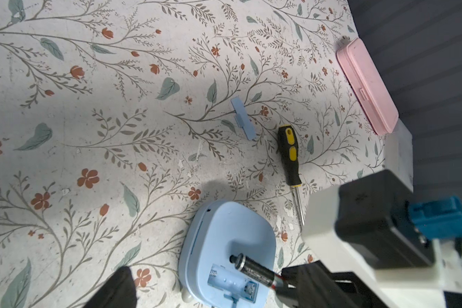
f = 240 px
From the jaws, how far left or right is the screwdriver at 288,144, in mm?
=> 104 mm to the right to line up with the screwdriver at 288,144.
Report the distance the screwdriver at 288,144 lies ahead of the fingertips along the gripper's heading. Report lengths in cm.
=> The screwdriver at 288,144 is 23.0 cm ahead.
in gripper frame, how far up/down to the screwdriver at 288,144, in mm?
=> For the arm to point straight at the screwdriver at 288,144, its up/down shift in the gripper's own frame is 61 mm down.
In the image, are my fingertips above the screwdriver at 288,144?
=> No.
